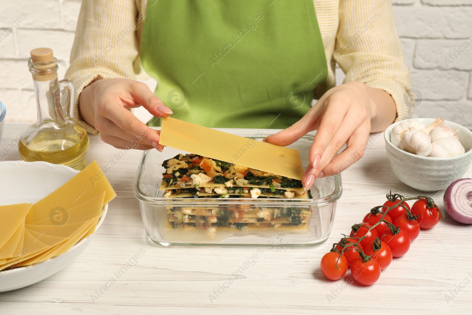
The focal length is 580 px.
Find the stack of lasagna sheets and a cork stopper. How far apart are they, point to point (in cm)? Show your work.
Stack of lasagna sheets: pixel (232, 186), depth ≈ 64.6 cm
Cork stopper: pixel (43, 64), depth ≈ 70.4 cm
Gap across the image ≈ 27.2 cm
Depth gap = 70.4 - 64.6 = 5.8 cm
Total distance = √(gap across the image² + depth gap²) = √(27.2² + 5.8²) = 27.8 cm
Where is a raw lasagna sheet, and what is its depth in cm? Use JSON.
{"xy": [234, 185], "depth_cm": 64.8}
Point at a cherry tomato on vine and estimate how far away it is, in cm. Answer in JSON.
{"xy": [376, 219], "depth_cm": 66.2}
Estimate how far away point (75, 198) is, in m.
0.648
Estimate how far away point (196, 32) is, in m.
0.935
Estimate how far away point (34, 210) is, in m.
0.645
